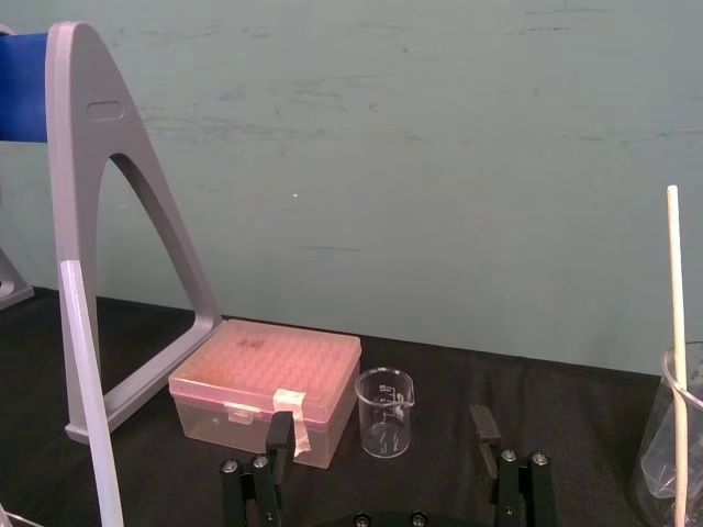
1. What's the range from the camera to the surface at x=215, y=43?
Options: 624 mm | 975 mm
624 mm
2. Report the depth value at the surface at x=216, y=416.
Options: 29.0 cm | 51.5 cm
29.0 cm
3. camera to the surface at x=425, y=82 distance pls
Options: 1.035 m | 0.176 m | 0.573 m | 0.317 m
0.573 m
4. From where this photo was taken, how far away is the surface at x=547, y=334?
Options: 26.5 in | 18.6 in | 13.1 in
26.5 in
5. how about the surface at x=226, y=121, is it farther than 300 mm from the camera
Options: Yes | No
Yes
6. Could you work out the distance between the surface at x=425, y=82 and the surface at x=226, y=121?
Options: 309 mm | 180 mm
309 mm
